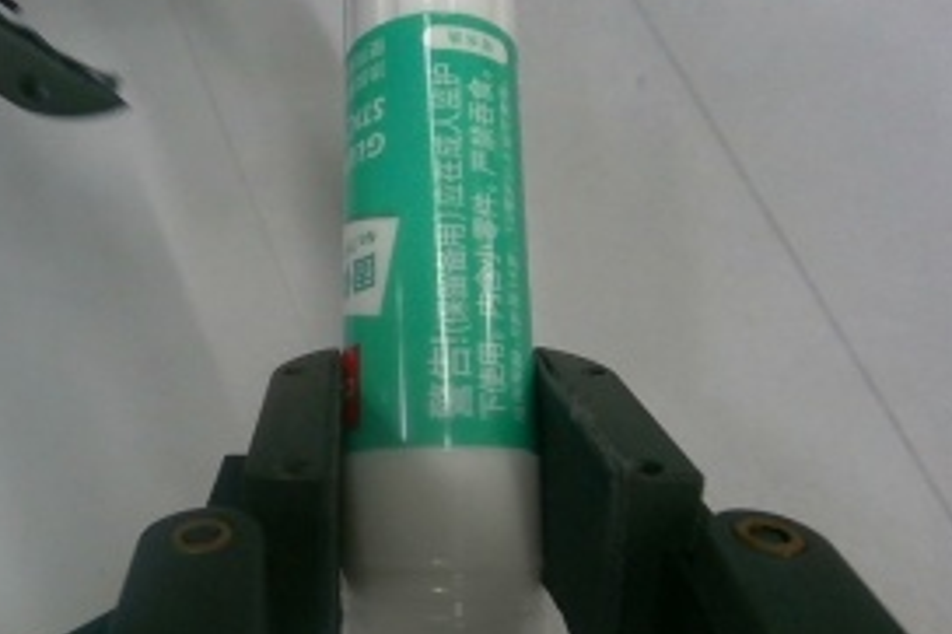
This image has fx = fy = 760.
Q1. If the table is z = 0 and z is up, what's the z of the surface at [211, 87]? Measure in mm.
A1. It's 0 millimetres up.

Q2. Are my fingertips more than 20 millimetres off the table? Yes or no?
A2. yes

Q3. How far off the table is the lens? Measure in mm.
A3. It's 147 millimetres up.

